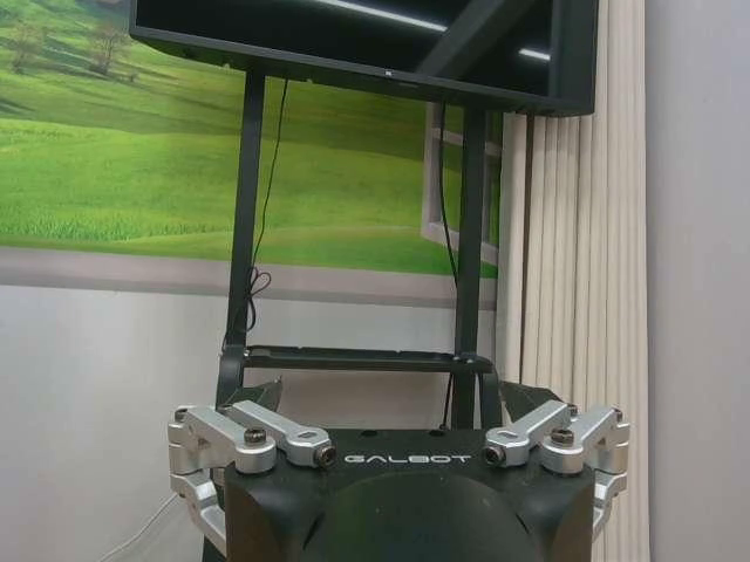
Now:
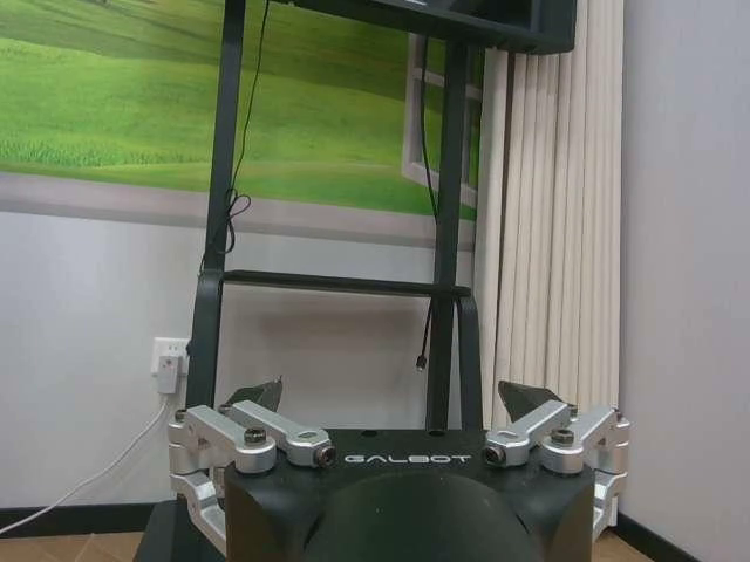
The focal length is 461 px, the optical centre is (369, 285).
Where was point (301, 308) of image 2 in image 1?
[322, 372]
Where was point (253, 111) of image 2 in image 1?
[273, 179]
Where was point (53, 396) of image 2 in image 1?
[81, 465]
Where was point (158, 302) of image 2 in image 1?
[182, 370]
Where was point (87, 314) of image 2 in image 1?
[114, 384]
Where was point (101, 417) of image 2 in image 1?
[127, 485]
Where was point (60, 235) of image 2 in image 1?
[88, 308]
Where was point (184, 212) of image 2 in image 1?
[206, 281]
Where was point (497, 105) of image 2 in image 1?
[516, 168]
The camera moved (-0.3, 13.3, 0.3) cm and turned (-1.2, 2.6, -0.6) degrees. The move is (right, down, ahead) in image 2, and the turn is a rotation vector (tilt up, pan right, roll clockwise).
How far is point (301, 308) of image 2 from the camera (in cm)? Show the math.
Same point in image 1: (322, 372)
Lens distortion: small
Corrected for the turn = (322, 372) rotated by (1.2, -2.6, 0.6) degrees = (300, 362)
Disparity in y = 362 - 308 = 54 px
Pixels from centre = 362 - 285 = 77 px
Depth = (focal length * move down - pixels from centre * move ahead) / disparity = (461 * 13.3 - 77 * 0.3) / 54 = (6131.3 - 23.1) / 54 = 6108.2 / 54 = 113.1 cm
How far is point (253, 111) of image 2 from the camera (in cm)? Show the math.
Same point in image 1: (273, 179)
Lens distortion: small
Corrected for the turn = (273, 179) rotated by (1.2, -2.6, 0.6) degrees = (252, 166)
Disparity in y = 166 - 111 = 55 px
Pixels from centre = 166 - 285 = -119 px
Depth = (focal length * move down - pixels from centre * move ahead) / disparity = (461 * 13.3 - (-119) * 0.3) / 55 = (6131.3 - (-35.7)) / 55 = 6167 / 55 = 112.1 cm
